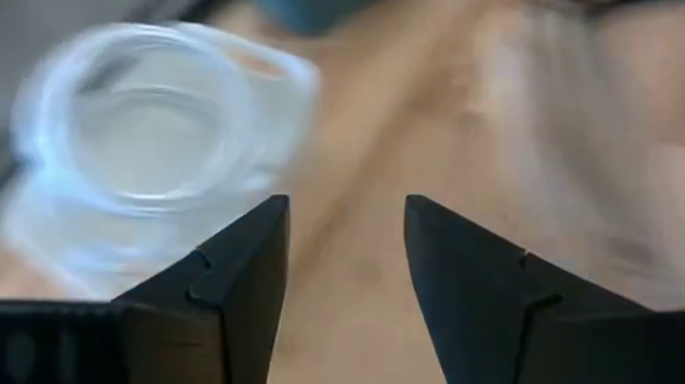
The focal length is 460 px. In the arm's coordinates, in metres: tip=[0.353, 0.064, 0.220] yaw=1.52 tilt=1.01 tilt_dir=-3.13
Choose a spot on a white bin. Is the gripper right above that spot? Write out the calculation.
White bin: at (145, 136)
Going straight down, the gripper lands at: (352, 379)
Error right in the image ≈ -0.137 m
Error up in the image ≈ 0.150 m
Image right, in the arm's axes = (cos(yaw), sin(yaw)) = (cos(1.52), sin(1.52)) = (0.051, 0.999)
Image up, in the arm's axes = (-sin(yaw), cos(yaw)) = (-0.999, 0.051)
Move = error right × image right + error up × image up = -0.137 × (0.051, 0.999) + 0.150 × (-0.999, 0.051) = (-0.157, -0.129) m
New position = tip + move = (0.353, 0.064) + (-0.157, -0.129) = (0.196, -0.065) m
Length of the move = √((-0.157)² + (-0.129)²) = 0.203 m
Lined up (within 0.02 m)? 0.203 ≥ 0.02, so no
